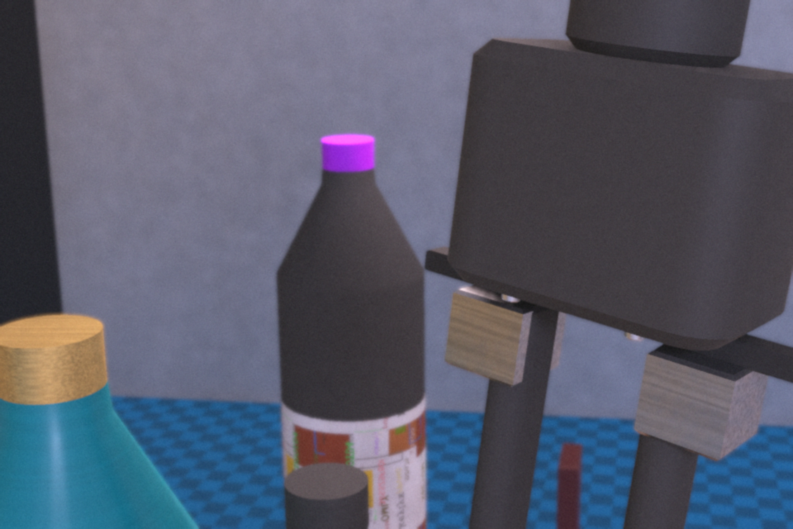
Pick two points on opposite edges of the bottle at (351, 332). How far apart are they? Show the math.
Real span ≈ 8.5 cm
Opposite edges: (278, 333), (423, 332)
Span in the image = √((423 − 278)² + (333 − 332)²) = 145 px
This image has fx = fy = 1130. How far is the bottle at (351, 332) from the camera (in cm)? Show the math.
Distance = focal length × real span / span in the image = 1130 × 8.5 / 145 = 66.2 cm
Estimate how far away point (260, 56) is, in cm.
316.7
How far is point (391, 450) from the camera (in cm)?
66.2
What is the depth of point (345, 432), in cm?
65.2
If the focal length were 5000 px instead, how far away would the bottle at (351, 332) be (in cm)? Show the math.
Distance = focal length × real span / span in the image = 5000 × 8.5 / 145 = 293.1 cm
